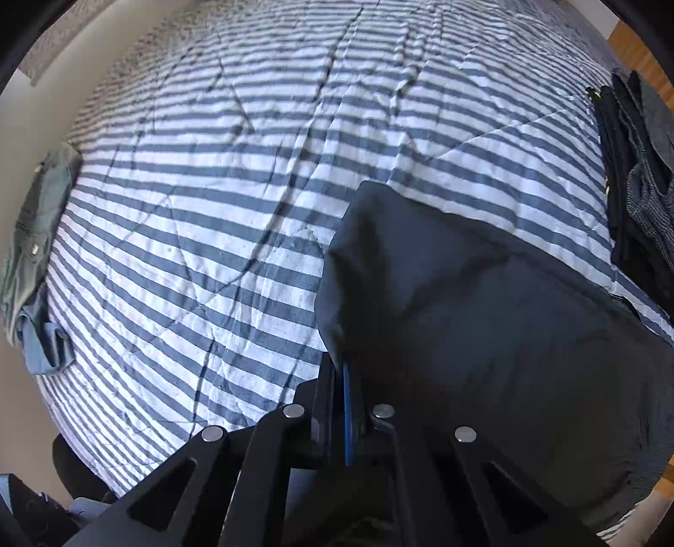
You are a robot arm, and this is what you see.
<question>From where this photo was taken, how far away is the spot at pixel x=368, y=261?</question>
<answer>5.9 in, roughly.</answer>
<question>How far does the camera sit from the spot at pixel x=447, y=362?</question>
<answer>Approximately 5.3 in.</answer>
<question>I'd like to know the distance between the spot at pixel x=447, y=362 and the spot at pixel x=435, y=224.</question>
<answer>Straight line: 3.2 in.</answer>
